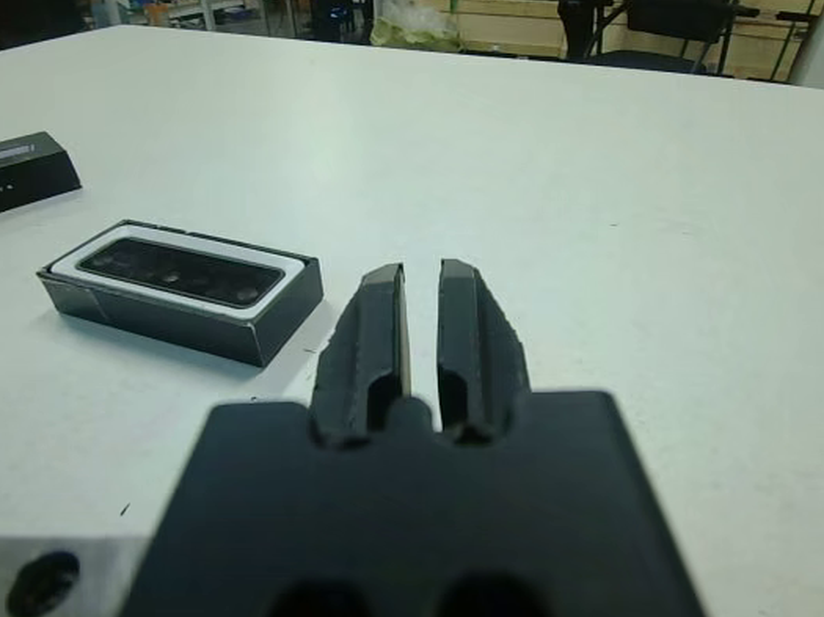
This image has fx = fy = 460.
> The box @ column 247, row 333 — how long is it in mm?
110mm
